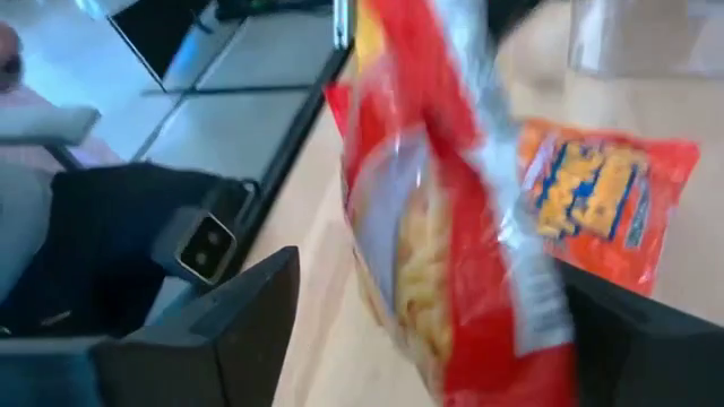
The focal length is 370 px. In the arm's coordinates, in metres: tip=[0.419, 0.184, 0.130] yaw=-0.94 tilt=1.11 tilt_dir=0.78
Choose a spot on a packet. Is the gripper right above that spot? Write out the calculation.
Packet: at (436, 283)
Going straight down, the gripper lands at: (395, 265)
Offset right in the picture ~ 0.012 m
Offset up in the picture ~ -0.022 m
Picture right, in the arm's axes = (cos(yaw), sin(yaw)) = (cos(-0.94), sin(-0.94)) = (0.590, -0.808)
Picture up, in the arm's axes = (-sin(yaw), cos(yaw)) = (0.808, 0.590)
Move = offset right * picture right + offset up * picture up = 0.012 * (0.590, -0.808) + (-0.022) * (0.808, 0.590) = (-0.011, -0.023) m
New position = tip + move = (0.419, 0.184) + (-0.011, -0.023) = (0.408, 0.161) m
Distance to move = sqrt((-0.011)**2 + (-0.023)**2) = 0.025 m
Lined up (within 0.02 m)? 0.025 >= 0.02, so no
